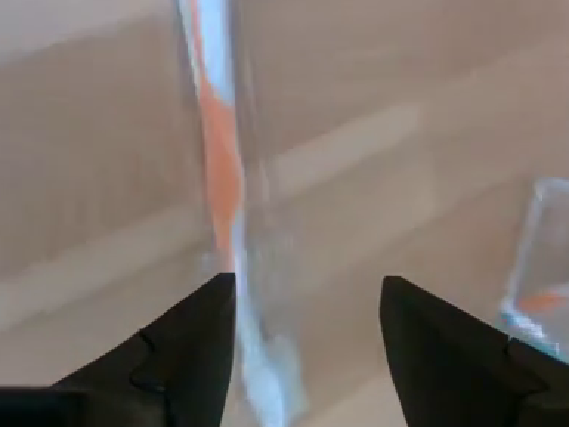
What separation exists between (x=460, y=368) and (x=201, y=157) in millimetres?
85

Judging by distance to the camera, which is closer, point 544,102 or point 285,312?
point 285,312

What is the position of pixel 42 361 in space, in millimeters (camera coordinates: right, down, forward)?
(-64, 39, 123)

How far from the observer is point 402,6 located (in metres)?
0.15

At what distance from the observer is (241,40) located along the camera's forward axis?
12.8 centimetres

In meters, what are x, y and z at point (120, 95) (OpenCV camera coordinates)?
(-0.041, -0.030, 0.117)

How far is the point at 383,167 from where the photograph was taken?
0.523ft

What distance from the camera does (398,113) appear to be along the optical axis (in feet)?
0.52

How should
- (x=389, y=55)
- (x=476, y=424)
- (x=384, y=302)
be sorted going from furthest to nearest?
1. (x=389, y=55)
2. (x=384, y=302)
3. (x=476, y=424)

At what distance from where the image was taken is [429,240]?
0.577 feet

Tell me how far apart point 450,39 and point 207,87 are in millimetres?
86

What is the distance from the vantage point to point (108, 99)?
116mm

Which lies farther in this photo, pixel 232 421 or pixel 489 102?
pixel 489 102

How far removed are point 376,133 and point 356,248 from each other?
0.04m

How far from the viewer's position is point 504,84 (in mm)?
176

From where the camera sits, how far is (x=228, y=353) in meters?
0.09
